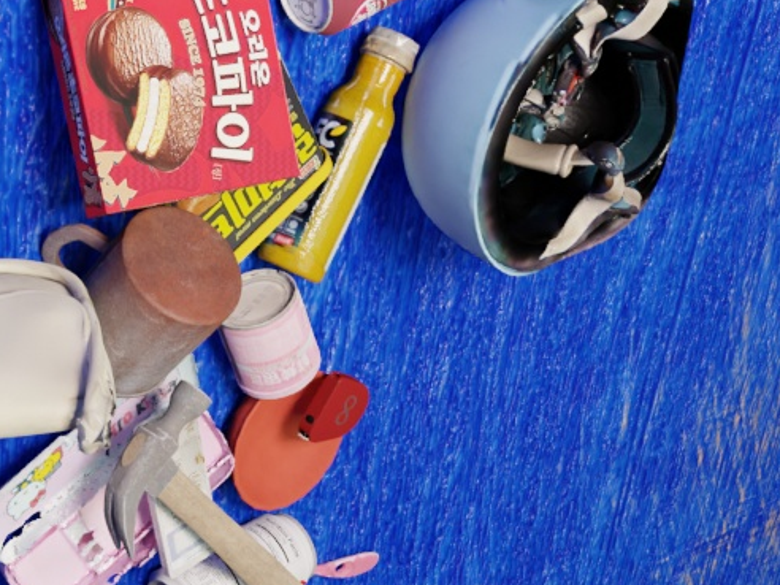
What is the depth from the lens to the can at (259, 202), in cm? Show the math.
Edges: (286, 67), (174, 204)
Real span parallel to the image plane: about 12.0 cm
Span in the image = sqrt((286 - 174)^2 + (204 - 67)^2) = 177 px
Focal length: about 1450 px
Distance from the camera = focal length * real span / span in the image = 1450 * 12.0 / 177 = 98.3 cm
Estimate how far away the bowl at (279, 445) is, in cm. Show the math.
Edges: (286, 396), (286, 507)
Real span parallel to the image plane: about 9.0 cm
Span in the image = 507 - 396 = 111 px
Distance from the camera = focal length * real span / span in the image = 1450 * 9.0 / 111 = 117.6 cm
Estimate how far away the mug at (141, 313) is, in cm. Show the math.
Edges: (62, 227), (149, 391)
Real span parallel to the image plane: about 12.2 cm
Span in the image = sqrt((149 - 62)^2 + (391 - 227)^2) = 186 px
Distance from the camera = focal length * real span / span in the image = 1450 * 12.2 / 186 = 95.1 cm
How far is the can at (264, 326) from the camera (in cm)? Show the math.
Edges: (247, 271), (288, 396)
Real span parallel to the image plane: about 9.8 cm
Span in the image = sqrt((288 - 247)^2 + (396 - 271)^2) = 132 px
Distance from the camera = focal length * real span / span in the image = 1450 * 9.8 / 132 = 107.7 cm
